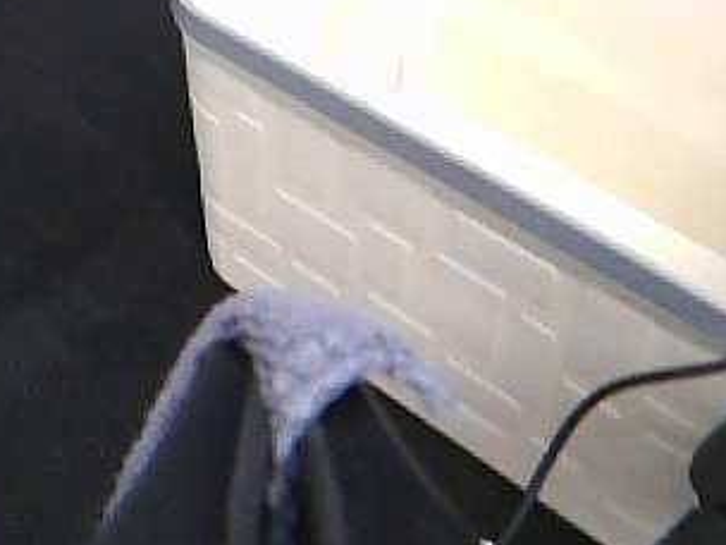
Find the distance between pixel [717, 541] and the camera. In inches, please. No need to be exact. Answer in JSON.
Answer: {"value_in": 16}
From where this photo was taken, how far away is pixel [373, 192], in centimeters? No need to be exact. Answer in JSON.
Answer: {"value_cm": 56}
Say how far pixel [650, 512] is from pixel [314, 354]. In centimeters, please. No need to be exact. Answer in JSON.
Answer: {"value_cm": 50}
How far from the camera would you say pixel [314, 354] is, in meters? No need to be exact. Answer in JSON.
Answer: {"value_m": 0.11}
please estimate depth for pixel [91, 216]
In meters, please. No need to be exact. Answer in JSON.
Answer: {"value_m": 0.73}
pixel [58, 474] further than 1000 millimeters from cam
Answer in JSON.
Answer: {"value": false}
